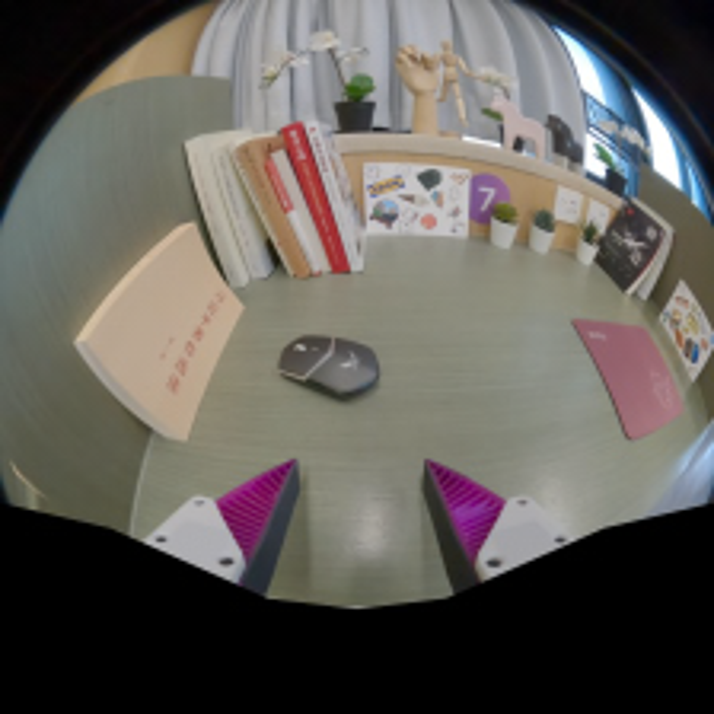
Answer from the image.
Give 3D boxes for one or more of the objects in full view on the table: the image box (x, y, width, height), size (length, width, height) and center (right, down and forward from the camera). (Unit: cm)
- black computer mouse: [277, 335, 102, 63], [9.6, 5.4, 3.2], [-2.7, 1.2, 27.4] cm

